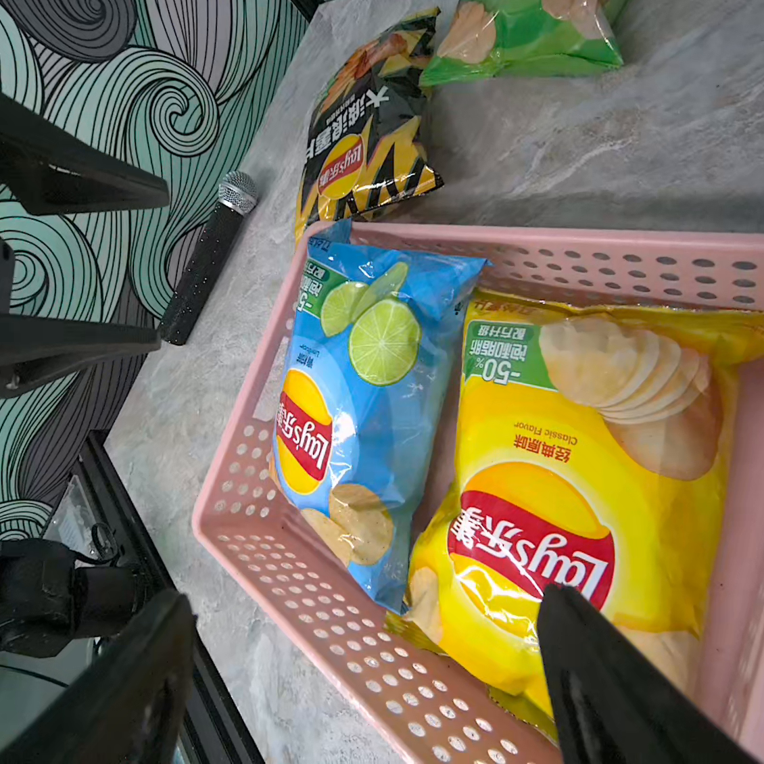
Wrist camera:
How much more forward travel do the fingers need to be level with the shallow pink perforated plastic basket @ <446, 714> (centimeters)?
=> About 7.5 cm
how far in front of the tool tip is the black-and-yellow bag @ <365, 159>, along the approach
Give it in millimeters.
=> About 358 mm
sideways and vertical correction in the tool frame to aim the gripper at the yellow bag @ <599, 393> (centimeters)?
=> Right: 11.5 cm, then down: 2.6 cm
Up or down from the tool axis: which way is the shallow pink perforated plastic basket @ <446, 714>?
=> Down
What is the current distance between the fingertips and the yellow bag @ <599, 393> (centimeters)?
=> About 17.3 cm
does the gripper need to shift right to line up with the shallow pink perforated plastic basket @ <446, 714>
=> Yes
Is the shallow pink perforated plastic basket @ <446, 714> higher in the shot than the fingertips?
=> No
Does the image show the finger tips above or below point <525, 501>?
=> Below
